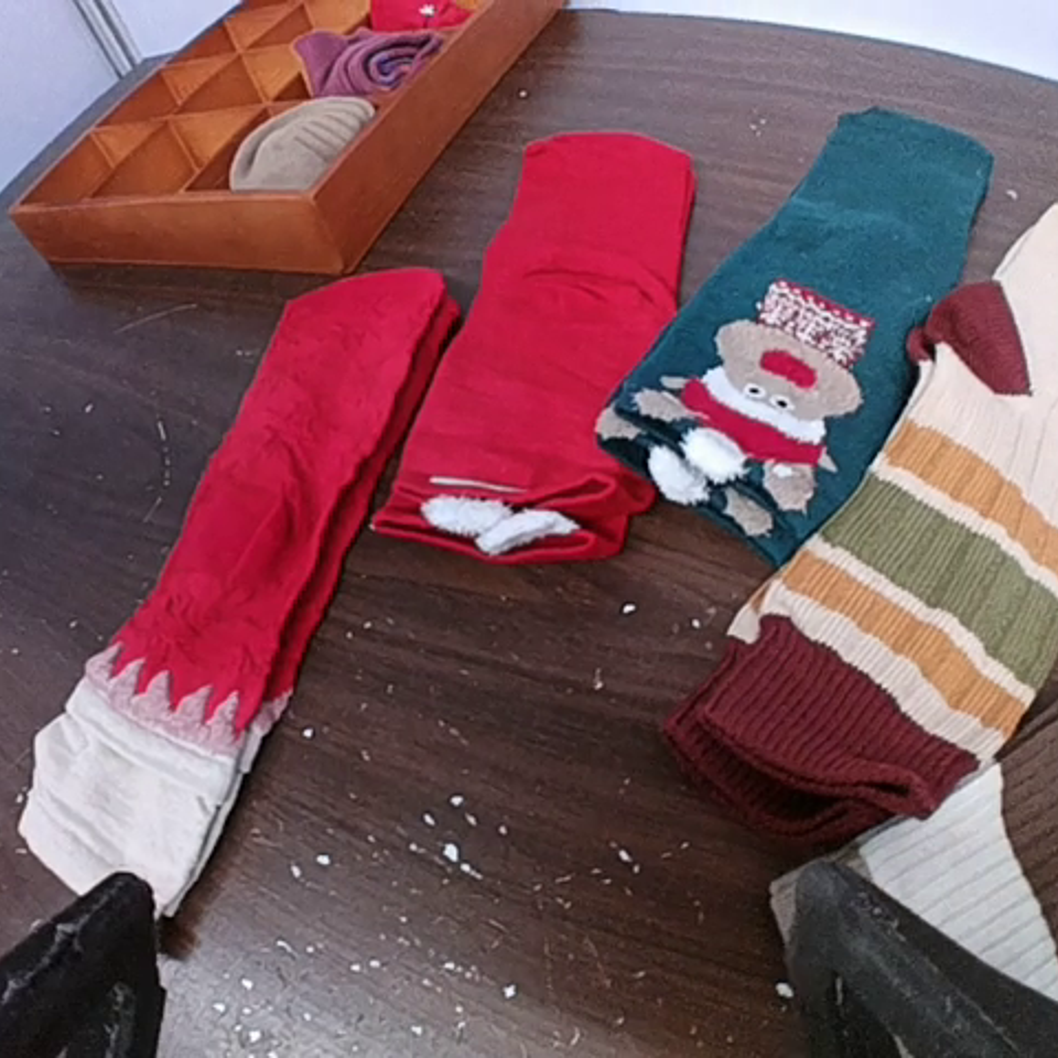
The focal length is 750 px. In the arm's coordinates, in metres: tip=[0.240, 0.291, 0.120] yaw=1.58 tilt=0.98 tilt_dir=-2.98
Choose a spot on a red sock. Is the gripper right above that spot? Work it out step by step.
Red sock: pixel (232, 611)
Going straight down, the gripper lands at: (568, 929)
Offset right in the picture ~ -0.102 m
Offset up in the picture ~ 0.101 m
Picture right, in the arm's axes = (cos(yaw), sin(yaw)) = (cos(1.58), sin(1.58)) = (-0.009, 1.000)
Picture up, in the arm's axes = (-sin(yaw), cos(yaw)) = (-1.000, -0.009)
Move = offset right * picture right + offset up * picture up = -0.102 * (-0.009, 1.000) + 0.101 * (-1.000, -0.009) = (-0.100, -0.103) m
Target = tip + move = (0.240, 0.291) + (-0.100, -0.103) = (0.140, 0.188) m
Distance to move = sqrt((-0.100)**2 + (-0.103)**2) = 0.144 m
Lined up (within 0.02 m)? 0.144 >= 0.02, so no
